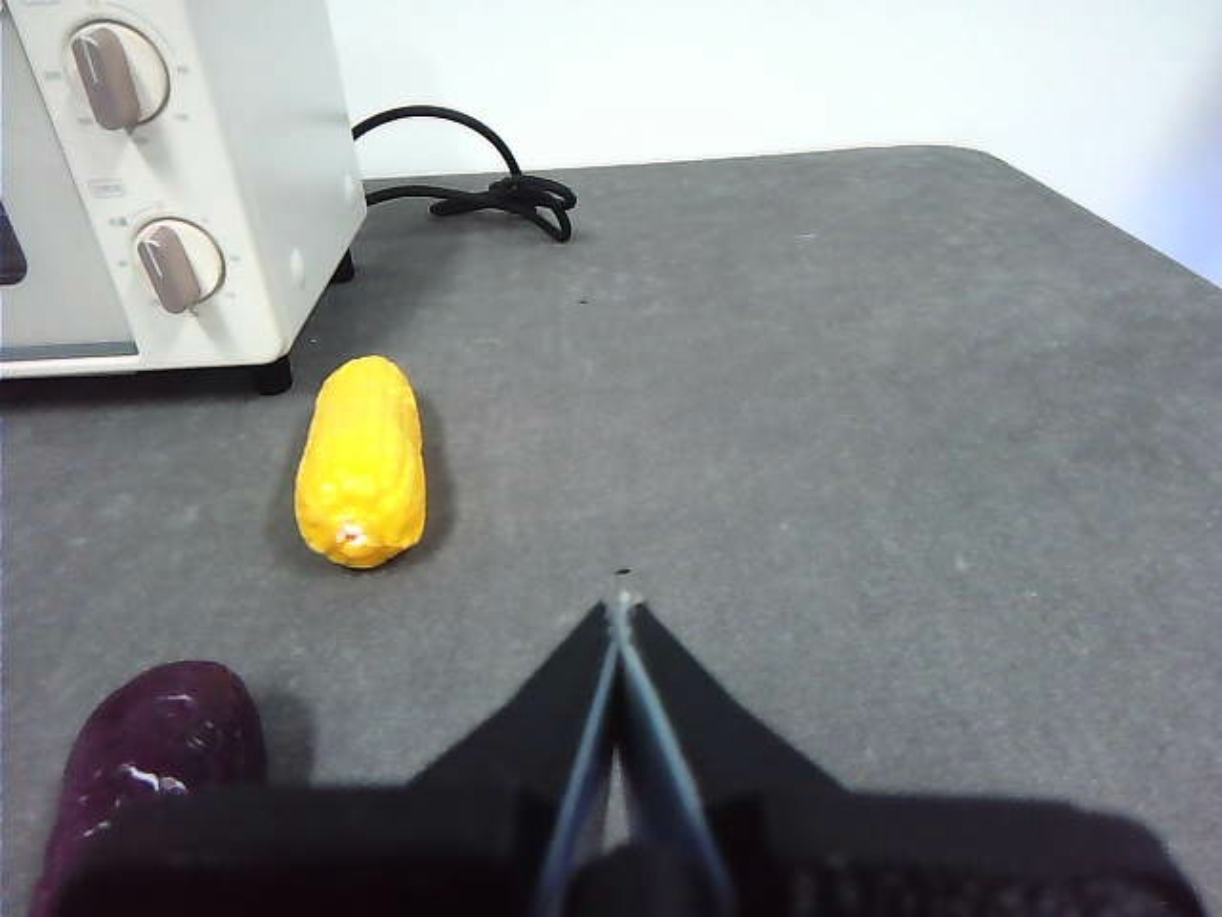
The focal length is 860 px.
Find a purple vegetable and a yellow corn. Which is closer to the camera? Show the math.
Purple vegetable: at (151, 744), depth ~ 20.4 cm
Yellow corn: at (361, 467), depth ~ 30.5 cm
Comparison: 20.4 < 30.5
Answer: purple vegetable
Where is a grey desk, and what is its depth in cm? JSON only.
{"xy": [860, 381], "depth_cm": 42.9}
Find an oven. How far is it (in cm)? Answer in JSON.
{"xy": [170, 184], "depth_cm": 34.8}
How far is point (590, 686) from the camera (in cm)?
10.0
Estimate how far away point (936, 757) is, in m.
0.247
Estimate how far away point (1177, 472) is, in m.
0.359
